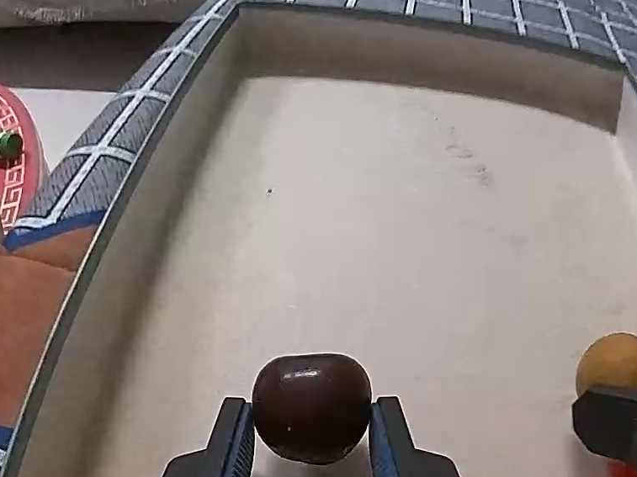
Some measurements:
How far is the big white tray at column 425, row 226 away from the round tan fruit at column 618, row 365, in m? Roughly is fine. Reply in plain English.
Straight-line distance, the big white tray at column 425, row 226 to the round tan fruit at column 618, row 365: 0.09m.
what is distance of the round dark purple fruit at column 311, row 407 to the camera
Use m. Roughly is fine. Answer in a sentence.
The camera sees the round dark purple fruit at column 311, row 407 at a depth of 0.11m.
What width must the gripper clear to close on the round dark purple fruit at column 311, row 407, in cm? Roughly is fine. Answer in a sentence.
To fit around the round dark purple fruit at column 311, row 407, the fingers should spread 3cm.
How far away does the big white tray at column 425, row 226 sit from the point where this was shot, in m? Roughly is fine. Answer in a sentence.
The big white tray at column 425, row 226 is at a depth of 0.19m.
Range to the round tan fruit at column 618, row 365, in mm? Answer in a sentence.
The round tan fruit at column 618, row 365 appears at a camera distance of 117mm.
